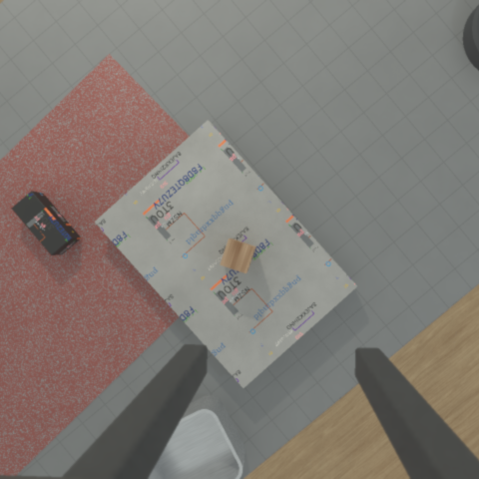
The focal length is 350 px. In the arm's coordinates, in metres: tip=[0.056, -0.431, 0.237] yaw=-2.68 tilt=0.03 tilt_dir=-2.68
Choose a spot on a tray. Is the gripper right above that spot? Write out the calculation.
Tray: pixel (203, 445)
Where the gripper would land: (275, 294)
Offset right in the image ≈ -0.076 m
Offset up in the image ≈ -0.169 m
Image right, in the arm's axes = (cos(yaw), sin(yaw)) = (cos(-2.68), sin(-2.68)) = (-0.895, -0.445)
Image up, in the arm's axes = (-sin(yaw), cos(yaw)) = (0.445, -0.895)
Move = offset right * image right + offset up * image up = -0.076 * (-0.895, -0.445) + (-0.169) * (0.445, -0.895) = (-0.007, 0.185) m
New position = tip + move = (0.056, -0.431) + (-0.007, 0.185) = (0.049, -0.246) m
Distance to move = sqrt((-0.007)^2 + 0.185^2) = 0.185 m
Lined up (within 0.02 m)? 0.185 >= 0.02, so no
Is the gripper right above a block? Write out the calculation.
Block: pixel (238, 255)
Where the gripper would land: (275, 294)
Offset right in the image ≈ -0.037 m
Offset up in the image ≈ 0.041 m
Image right, in the arm's axes = (cos(yaw), sin(yaw)) = (cos(-2.68), sin(-2.68)) = (-0.895, -0.445)
Image up, in the arm's axes = (-sin(yaw), cos(yaw)) = (0.445, -0.895)
Move = offset right * image right + offset up * image up = -0.037 * (-0.895, -0.445) + 0.041 * (0.445, -0.895) = (0.051, -0.020) m
New position = tip + move = (0.056, -0.431) + (0.051, -0.020) = (0.107, -0.451) m
Distance to move = sqrt(0.051^2 + (-0.020)^2) = 0.055 m
Lined up (within 0.02 m)? 0.055 >= 0.02, so no
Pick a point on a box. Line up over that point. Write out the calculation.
Box: pixel (46, 223)
Where the gripper would land: (275, 294)
Offset right in the image ≈ -0.239 m
Offset up in the image ≈ 0.071 m
Image right, in the arm's axes = (cos(yaw), sin(yaw)) = (cos(-2.68), sin(-2.68)) = (-0.895, -0.445)
Image up, in the arm's axes = (-sin(yaw), cos(yaw)) = (0.445, -0.895)
Move = offset right * image right + offset up * image up = -0.239 * (-0.895, -0.445) + 0.071 * (0.445, -0.895) = (0.245, 0.043) m
New position = tip + move = (0.056, -0.431) + (0.245, 0.043) = (0.301, -0.388) m
Distance to move = sqrt(0.245^2 + 0.043^2) = 0.249 m
Lined up before moving (within 0.02 m)? 0.249 >= 0.02, so no
